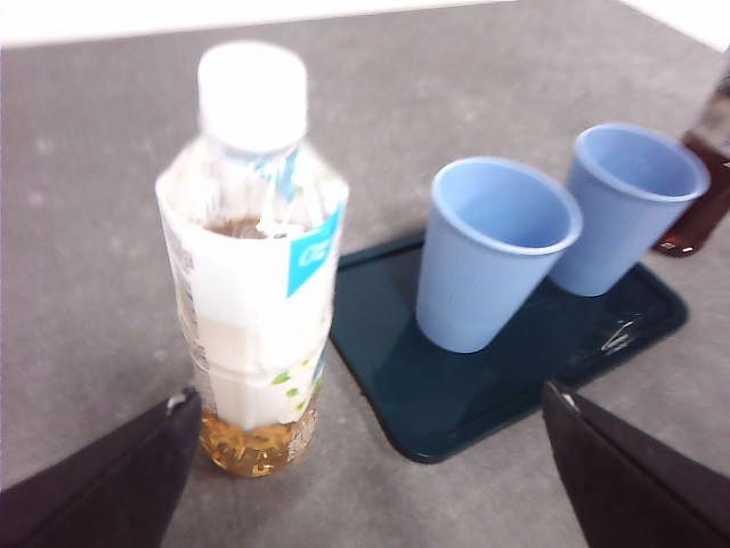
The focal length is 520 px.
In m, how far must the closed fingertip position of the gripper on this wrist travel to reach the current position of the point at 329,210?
0.070

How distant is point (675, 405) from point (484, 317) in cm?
15.2

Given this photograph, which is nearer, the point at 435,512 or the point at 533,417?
the point at 435,512

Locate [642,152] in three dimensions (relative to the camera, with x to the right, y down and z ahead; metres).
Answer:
(0.193, -0.088, 0.374)

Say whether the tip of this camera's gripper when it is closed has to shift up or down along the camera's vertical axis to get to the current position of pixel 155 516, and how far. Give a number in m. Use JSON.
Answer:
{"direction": "down", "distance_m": 0.018}

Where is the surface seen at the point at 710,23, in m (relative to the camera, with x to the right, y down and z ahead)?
(0.618, -0.463, 0.949)

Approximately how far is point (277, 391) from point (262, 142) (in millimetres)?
111

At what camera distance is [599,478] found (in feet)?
0.314

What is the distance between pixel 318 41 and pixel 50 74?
30.2 cm

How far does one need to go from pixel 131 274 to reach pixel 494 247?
9.75 inches

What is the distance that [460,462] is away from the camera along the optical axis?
11.76 inches

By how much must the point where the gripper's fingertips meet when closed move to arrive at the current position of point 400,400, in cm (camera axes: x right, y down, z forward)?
(1.6, 4.7, 19.2)

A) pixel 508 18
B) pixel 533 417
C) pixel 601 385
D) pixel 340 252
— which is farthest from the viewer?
pixel 508 18

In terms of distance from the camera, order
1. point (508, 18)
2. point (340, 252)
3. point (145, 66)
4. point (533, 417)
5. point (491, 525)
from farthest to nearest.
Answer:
point (508, 18)
point (145, 66)
point (340, 252)
point (533, 417)
point (491, 525)

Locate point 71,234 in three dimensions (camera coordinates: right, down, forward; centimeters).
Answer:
(-21.7, -2.9, 37.4)

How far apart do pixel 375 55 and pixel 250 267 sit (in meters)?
0.559

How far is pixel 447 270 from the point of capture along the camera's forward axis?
294mm

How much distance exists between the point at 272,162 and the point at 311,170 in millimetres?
17

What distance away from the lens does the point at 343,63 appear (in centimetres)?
62.0

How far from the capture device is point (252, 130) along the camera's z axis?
145 mm

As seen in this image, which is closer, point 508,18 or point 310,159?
point 310,159

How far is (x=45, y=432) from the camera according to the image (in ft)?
0.909

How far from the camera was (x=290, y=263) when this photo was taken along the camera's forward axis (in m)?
0.165

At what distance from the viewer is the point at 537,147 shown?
551 mm

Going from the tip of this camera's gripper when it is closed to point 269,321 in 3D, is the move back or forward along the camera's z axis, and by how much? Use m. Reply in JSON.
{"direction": "forward", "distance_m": 0.058}

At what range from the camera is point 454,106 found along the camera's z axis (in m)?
0.587

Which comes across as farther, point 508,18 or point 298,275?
point 508,18
